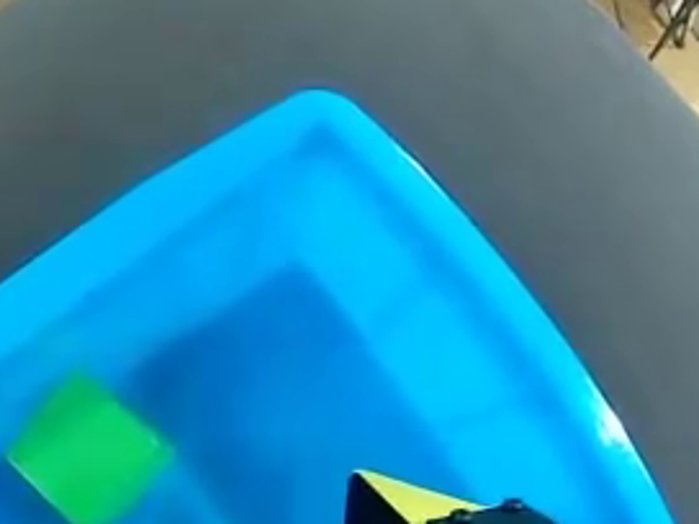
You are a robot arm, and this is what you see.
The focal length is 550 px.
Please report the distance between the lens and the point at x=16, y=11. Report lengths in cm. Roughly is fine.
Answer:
21 centimeters
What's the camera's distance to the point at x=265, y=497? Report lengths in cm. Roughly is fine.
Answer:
15 centimeters
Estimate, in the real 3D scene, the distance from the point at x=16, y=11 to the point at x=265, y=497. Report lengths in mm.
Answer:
242 millimeters
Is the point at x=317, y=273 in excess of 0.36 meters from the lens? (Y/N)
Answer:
N
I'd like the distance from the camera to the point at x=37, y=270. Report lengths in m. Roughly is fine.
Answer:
0.09 meters
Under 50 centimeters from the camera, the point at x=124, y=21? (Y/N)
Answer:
Y
